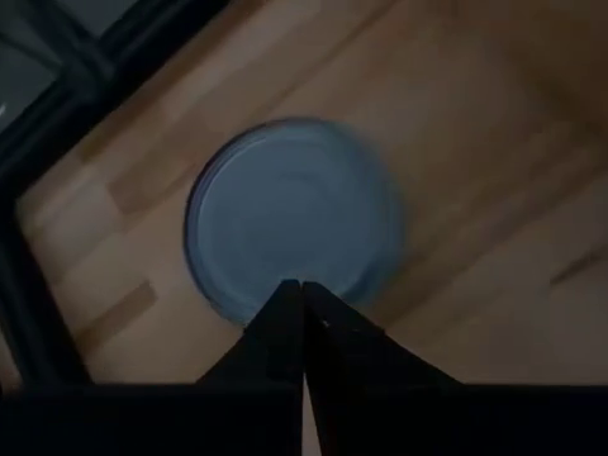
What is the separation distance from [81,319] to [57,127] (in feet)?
0.349

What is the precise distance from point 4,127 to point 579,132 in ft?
0.974

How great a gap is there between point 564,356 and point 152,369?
167 mm

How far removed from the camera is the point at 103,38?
0.217 metres

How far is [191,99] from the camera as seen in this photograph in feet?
0.669

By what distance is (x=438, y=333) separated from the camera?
6.37 inches

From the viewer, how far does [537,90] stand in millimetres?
167

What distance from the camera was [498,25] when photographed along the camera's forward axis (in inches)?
6.84

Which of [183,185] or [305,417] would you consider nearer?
[305,417]

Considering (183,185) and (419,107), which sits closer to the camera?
(419,107)

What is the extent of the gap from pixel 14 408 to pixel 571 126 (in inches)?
7.42

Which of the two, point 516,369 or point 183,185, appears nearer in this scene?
point 516,369

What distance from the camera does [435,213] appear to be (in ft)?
0.555

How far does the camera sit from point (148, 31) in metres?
0.211

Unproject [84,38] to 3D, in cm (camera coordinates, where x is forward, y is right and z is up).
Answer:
(22.0, -12.4, 10.7)

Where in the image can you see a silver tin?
(291, 222)

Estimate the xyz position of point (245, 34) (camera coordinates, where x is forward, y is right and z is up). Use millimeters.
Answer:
(203, -30, 96)

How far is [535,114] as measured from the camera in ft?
0.546
